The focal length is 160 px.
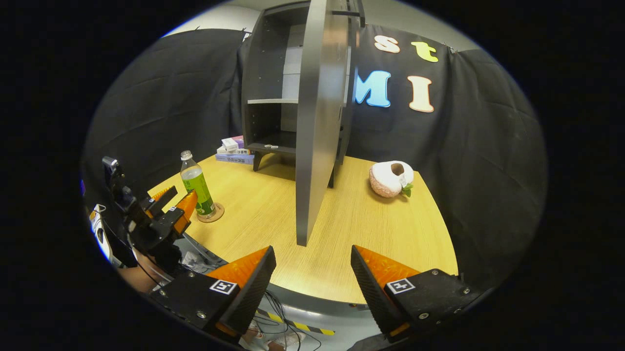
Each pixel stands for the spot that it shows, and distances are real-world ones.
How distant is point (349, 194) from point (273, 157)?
39.8 cm

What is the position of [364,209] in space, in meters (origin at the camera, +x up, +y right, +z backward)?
(-0.103, 0.150, -0.434)

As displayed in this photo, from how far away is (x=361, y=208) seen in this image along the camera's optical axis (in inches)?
17.24

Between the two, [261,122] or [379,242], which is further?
[261,122]

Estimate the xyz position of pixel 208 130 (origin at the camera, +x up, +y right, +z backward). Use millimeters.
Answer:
(364, -689, -810)

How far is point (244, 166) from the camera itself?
60.8 cm

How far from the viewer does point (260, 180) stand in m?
0.537

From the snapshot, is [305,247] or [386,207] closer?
[305,247]

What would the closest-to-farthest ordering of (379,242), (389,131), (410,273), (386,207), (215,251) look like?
(410,273)
(215,251)
(379,242)
(386,207)
(389,131)

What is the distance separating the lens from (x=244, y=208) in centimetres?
40.6

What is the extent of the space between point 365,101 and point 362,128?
6.86 inches

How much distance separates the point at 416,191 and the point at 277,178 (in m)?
0.540

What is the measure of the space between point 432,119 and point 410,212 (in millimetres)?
672

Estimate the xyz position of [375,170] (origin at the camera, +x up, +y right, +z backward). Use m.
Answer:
(0.031, 0.206, -0.490)

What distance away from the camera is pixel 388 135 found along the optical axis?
2.460ft

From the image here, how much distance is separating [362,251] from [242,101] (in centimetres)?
53.6

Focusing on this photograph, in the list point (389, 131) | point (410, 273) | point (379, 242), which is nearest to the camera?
point (410, 273)

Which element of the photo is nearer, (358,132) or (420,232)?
(420,232)

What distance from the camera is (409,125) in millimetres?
697

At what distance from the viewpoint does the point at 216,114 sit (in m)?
0.795

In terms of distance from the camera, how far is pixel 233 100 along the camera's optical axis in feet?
2.563

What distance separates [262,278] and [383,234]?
34.3cm

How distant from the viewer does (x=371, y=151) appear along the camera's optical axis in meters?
0.811
